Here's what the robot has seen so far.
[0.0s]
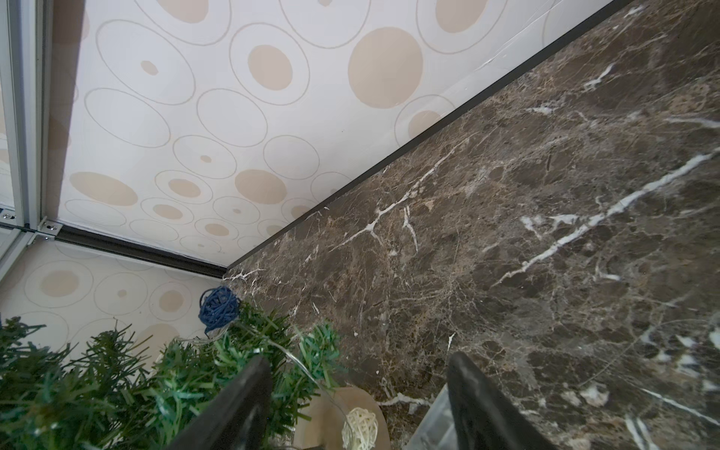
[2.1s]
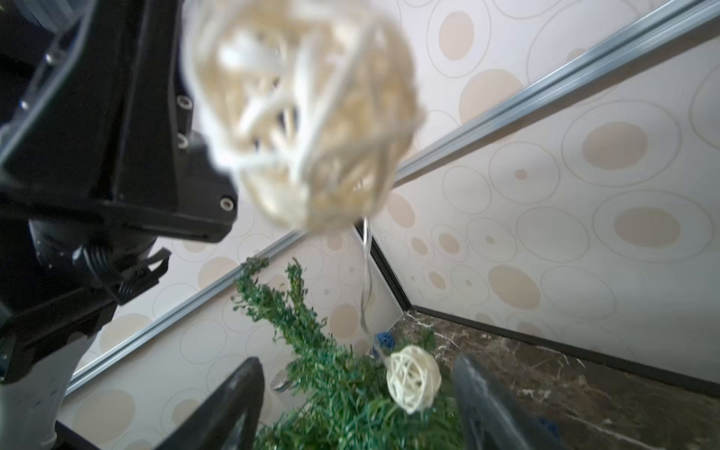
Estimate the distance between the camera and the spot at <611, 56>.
25.1 centimeters
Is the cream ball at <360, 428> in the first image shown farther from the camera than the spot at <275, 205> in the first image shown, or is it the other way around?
The spot at <275, 205> in the first image shown
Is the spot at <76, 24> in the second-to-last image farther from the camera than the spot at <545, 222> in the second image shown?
No
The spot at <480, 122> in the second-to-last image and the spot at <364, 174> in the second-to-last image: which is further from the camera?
The spot at <364, 174> in the second-to-last image
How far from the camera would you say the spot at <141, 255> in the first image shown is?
69.7 centimeters
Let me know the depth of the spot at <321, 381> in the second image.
17.0 centimeters
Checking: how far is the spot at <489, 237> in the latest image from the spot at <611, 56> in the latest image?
33.0 centimeters
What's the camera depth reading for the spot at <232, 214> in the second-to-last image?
61.6 centimeters
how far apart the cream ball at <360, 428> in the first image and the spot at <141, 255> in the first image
78.9 centimeters
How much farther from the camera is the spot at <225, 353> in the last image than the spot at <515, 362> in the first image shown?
46.7 centimeters
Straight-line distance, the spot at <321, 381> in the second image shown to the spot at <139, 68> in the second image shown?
17.6 centimeters
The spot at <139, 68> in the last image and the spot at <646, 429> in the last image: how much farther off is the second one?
25.4 centimeters
